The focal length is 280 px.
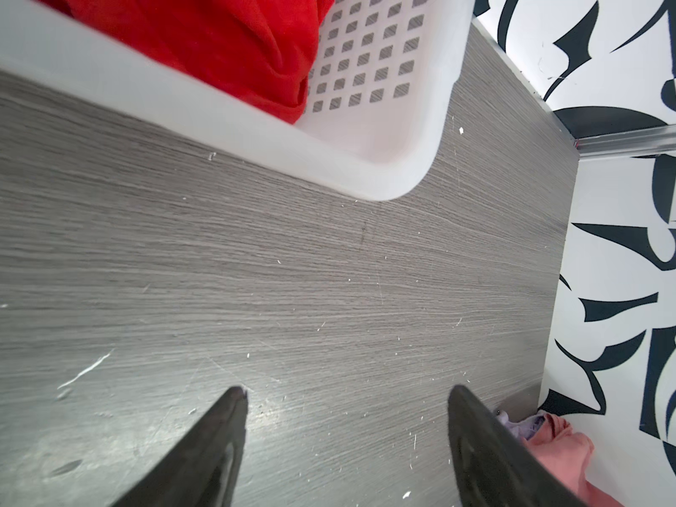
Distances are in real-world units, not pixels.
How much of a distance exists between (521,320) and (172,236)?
1.659ft

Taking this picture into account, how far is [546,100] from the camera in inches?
18.13

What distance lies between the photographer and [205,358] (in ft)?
0.600

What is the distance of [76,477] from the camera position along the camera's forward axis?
154 mm

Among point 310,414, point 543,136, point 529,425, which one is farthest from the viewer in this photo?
point 529,425

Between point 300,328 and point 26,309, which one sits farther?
point 300,328

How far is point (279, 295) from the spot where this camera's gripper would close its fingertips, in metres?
0.121

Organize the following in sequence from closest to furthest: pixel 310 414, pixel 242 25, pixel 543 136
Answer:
1. pixel 242 25
2. pixel 310 414
3. pixel 543 136

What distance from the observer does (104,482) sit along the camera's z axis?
0.529 feet

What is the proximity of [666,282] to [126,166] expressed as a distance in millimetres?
749

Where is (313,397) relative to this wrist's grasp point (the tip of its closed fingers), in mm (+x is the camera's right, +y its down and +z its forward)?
(-21, 62, 140)

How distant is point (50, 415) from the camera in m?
0.145

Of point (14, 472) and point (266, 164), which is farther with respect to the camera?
point (14, 472)

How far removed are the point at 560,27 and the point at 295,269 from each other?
422mm

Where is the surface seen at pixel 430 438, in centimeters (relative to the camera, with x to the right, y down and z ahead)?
(11.1, 20.6, 34.3)

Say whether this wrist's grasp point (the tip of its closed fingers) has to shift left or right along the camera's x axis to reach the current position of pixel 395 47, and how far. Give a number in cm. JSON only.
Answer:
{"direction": "right", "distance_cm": 2.7}

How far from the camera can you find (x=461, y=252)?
33.5 cm

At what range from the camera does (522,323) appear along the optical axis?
0.464 m

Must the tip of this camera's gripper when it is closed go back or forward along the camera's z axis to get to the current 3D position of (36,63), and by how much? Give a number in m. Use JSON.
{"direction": "back", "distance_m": 0.042}

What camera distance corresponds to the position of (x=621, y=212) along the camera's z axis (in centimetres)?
51.8

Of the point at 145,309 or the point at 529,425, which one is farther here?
the point at 529,425

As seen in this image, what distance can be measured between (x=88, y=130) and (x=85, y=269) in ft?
0.209

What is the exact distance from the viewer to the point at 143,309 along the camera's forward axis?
0.526ft

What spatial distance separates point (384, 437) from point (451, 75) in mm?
301

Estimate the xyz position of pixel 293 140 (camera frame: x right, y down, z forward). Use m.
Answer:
(-0.014, -0.033, 0.086)

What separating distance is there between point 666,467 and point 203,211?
2.493ft

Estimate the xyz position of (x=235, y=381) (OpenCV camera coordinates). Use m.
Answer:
(-0.069, 0.081, 0.196)
